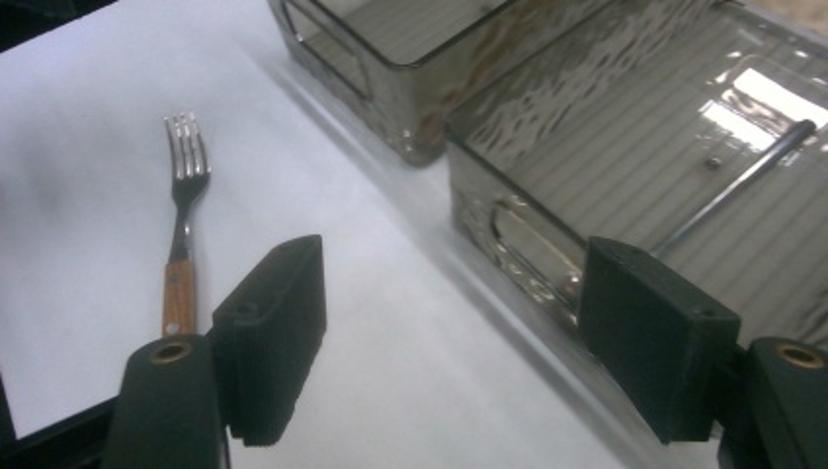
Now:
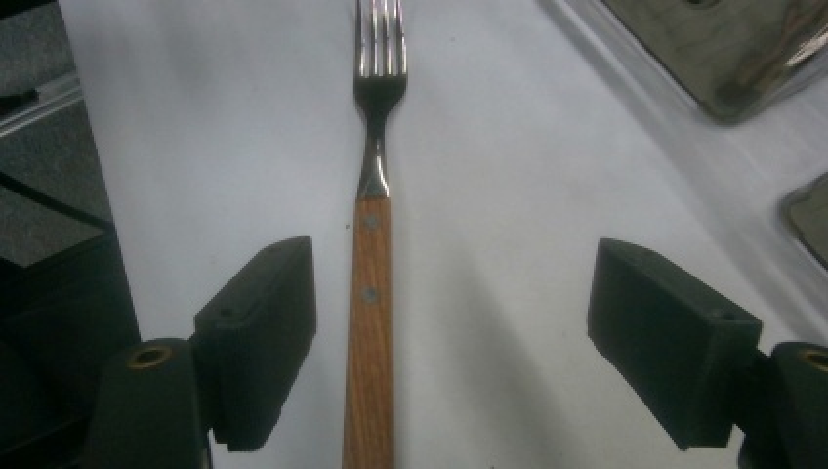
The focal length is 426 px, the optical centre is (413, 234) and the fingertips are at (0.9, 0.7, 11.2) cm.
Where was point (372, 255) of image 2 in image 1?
[175, 300]
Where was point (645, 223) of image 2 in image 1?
[369, 242]
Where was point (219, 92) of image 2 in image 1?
[72, 212]
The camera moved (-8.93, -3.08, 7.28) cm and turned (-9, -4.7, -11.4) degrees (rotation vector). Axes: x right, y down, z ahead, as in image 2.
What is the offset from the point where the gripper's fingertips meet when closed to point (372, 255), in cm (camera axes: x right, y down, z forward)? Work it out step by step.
In image 1: (175, 300)
Lens distortion: small
With the camera's turn undone = (175, 300) rotated by (9, 4.7, 11.4) degrees = (218, 189)
Shift in x = 218 - 372 = -154 px
Pixels from centre = 218 - 413 = -195 px
Depth = (focal length × move right - pixels from centre × move ahead) / shift = (426 × (-8.93) - (-195) × 7.28) / (-154) = (-3804.18 - (-1419.6)) / (-154) = -2384.58 / (-154) = 15.5 cm
Right of the camera = (x - centre x) × depth / focal length = (372 - 413) × 15.5 / 426 = -1.5 cm
Down from the camera = (y - centre y) × depth / focal length = (255 - 234) × 15.5 / 426 = 0.8 cm
Offset = (right, down, depth) - fingertips = (-1.5, 0.8, 15.5) - (0.9, 0.7, 11.2) = (-2.4, 0.1, 4.3) cm
Would the fingertips close on that exact spot? no
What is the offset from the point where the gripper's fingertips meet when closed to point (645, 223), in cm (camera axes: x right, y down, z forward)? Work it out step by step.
In image 1: (369, 242)
Lens distortion: small
With the camera's turn undone = (369, 242) rotated by (9, 4.7, 11.4) degrees = (410, 170)
Shift in x = 410 - 645 = -235 px
Pixels from centre = 410 - 413 = -3 px
Depth = (focal length × move right - pixels from centre × move ahead) / shift = (426 × (-8.93) - (-3) × 7.28) / (-235) = (-3804.18 - (-21.84)) / (-235) = -3782.34 / (-235) = 16.1 cm
Right of the camera = (x - centre x) × depth / focal length = (645 - 413) × 16.1 / 426 = 8.8 cm
Down from the camera = (y - centre y) × depth / focal length = (223 - 234) × 16.1 / 426 = -0.4 cm
Offset = (right, down, depth) - fingertips = (8.8, -0.4, 16.1) - (0.9, 0.7, 11.2) = (7.9, -1.1, 4.9) cm
Would the fingertips close on that exact spot? no
